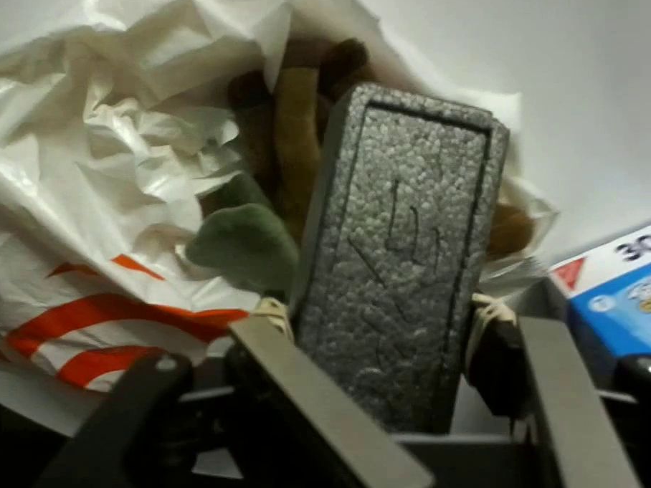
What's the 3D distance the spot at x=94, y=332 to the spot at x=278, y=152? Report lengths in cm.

That's roughly 18.5 cm.

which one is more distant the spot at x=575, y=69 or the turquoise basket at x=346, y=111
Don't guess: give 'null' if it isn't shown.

null

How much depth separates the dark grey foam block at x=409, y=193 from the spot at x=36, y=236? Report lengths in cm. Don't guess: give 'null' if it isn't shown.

By about 15.9 cm.

